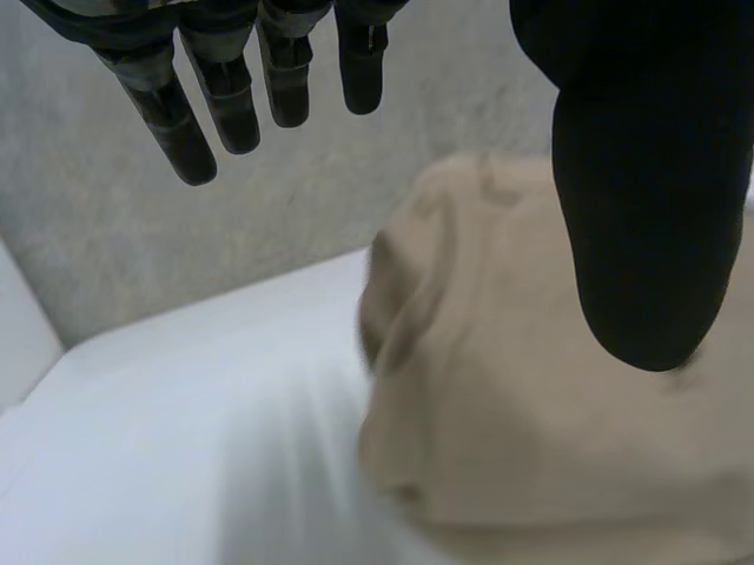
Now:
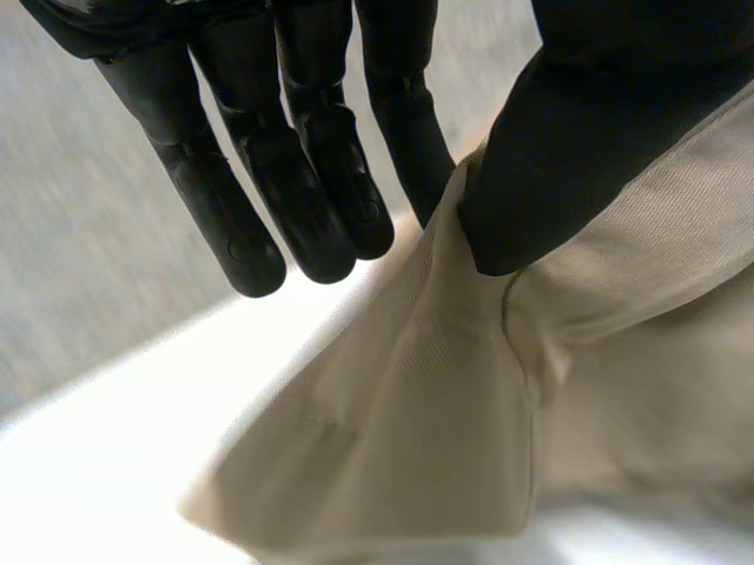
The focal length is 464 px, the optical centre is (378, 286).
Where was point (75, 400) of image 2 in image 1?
[166, 331]
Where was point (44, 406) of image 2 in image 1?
[135, 331]
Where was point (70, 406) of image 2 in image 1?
[161, 335]
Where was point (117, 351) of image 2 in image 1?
[204, 293]
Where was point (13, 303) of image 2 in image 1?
[126, 232]
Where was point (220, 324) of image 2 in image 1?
[307, 286]
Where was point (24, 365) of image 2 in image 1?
[123, 290]
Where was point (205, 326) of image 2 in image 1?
[291, 286]
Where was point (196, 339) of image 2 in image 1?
[282, 296]
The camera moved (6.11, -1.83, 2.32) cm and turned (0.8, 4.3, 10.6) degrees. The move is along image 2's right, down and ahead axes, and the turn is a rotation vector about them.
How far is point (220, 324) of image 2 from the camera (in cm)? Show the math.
Same point in image 1: (307, 286)
Lens distortion: small
Corrected for the turn = (307, 286) rotated by (-0.8, -4.3, -10.6) degrees = (273, 309)
Parallax in x = 273 - 220 = 53 px
Pixels from centre = 273 - 378 = -105 px
Depth = (focal length * move right - pixels from centre * move ahead) / parallax = (464 * 6.11 - (-105) * 2.32) / 53 = (2835.04 - (-243.6)) / 53 = 3078.64 / 53 = 58.1 cm
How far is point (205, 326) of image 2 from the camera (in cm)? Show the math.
Same point in image 1: (291, 286)
Lens distortion: small
Corrected for the turn = (291, 286) rotated by (-0.8, -4.3, -10.6) degrees = (257, 312)
Parallax in x = 257 - 205 = 52 px
Pixels from centre = 257 - 378 = -121 px
Depth = (focal length * move right - pixels from centre * move ahead) / parallax = (464 * 6.11 - (-121) * 2.32) / 52 = (2835.04 - (-280.72)) / 52 = 3115.76 / 52 = 59.9 cm
